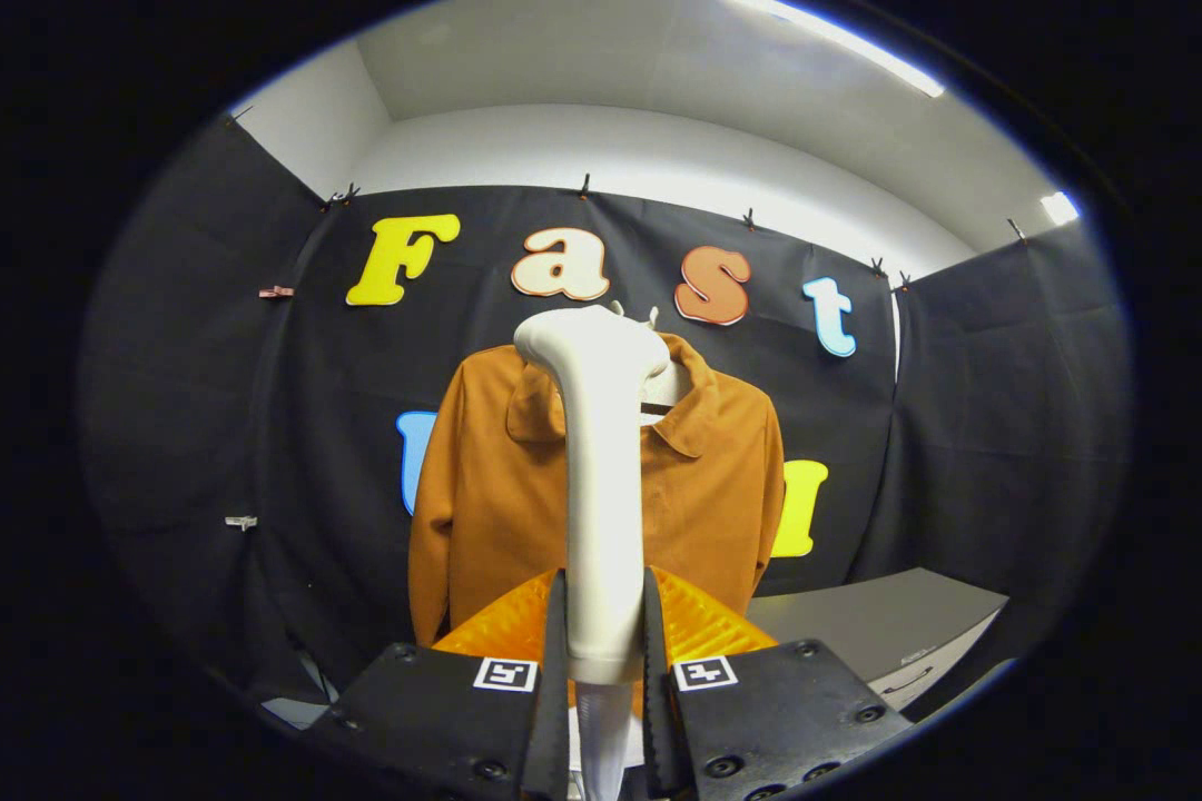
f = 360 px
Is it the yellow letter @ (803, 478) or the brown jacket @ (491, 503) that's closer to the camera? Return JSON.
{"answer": "brown jacket"}

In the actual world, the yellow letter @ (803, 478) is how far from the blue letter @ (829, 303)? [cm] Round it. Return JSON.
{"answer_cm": 62}

